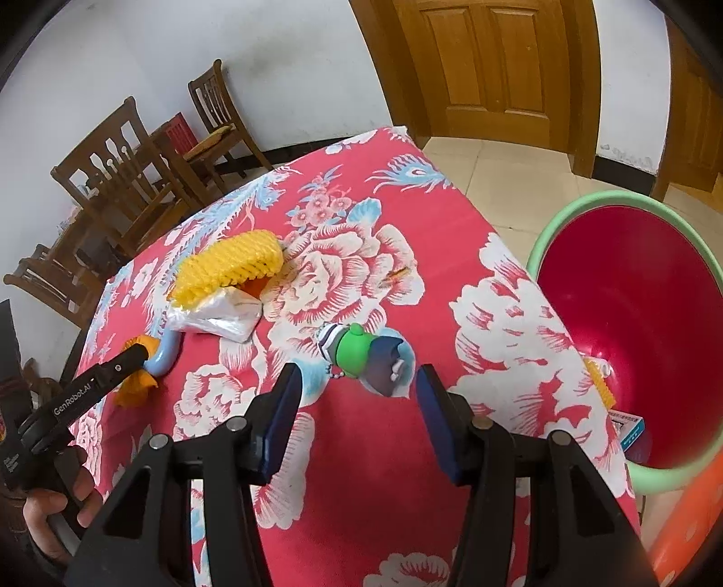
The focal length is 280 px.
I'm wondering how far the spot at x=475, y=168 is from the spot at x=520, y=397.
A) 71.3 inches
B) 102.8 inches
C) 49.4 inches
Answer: C)
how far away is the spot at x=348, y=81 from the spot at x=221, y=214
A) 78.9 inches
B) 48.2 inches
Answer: B)
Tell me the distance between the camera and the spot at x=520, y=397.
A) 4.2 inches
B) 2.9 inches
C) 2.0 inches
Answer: A)
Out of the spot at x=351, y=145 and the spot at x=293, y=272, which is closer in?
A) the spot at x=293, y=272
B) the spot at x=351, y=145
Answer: A)
